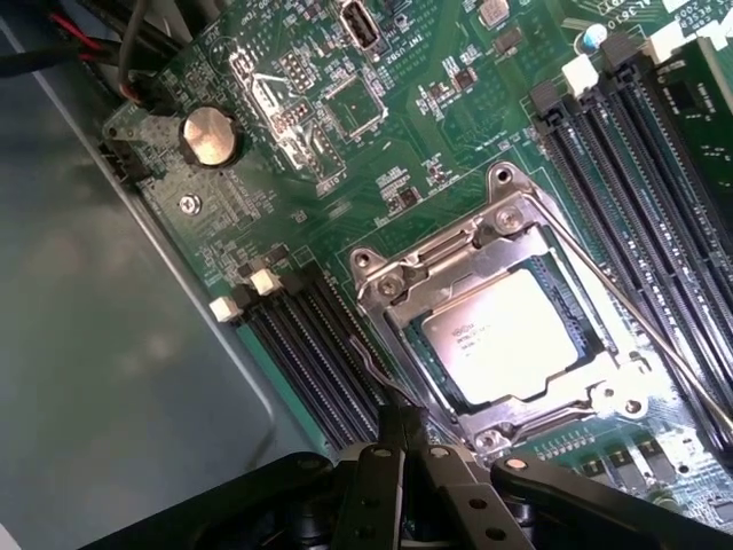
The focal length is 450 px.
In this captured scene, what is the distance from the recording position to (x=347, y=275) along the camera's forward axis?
0.169m

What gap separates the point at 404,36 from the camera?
142 mm

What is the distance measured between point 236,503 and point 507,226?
0.360ft

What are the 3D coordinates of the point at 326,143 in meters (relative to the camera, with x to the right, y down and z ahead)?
(-0.014, -0.047, 0.157)

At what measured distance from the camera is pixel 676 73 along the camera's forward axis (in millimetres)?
116

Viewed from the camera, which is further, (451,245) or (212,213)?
(212,213)

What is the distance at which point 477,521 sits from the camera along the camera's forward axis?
77mm

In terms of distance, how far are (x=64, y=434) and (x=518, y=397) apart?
0.456 feet

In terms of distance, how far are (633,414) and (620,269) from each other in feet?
0.182

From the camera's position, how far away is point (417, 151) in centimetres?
15.1

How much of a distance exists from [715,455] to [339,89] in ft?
0.603

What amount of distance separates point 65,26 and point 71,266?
7.6cm

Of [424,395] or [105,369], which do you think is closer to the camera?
[105,369]

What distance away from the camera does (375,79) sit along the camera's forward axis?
0.147 meters

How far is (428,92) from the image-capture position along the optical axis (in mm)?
145

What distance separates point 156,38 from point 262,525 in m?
0.169

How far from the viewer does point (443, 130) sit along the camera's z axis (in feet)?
0.484

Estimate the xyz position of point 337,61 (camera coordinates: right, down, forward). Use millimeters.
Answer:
(-9, -72, 148)

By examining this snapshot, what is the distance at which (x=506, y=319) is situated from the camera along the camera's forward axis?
0.153 meters

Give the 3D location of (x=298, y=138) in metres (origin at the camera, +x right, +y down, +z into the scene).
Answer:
(-0.024, -0.050, 0.158)

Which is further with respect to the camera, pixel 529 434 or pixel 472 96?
pixel 529 434
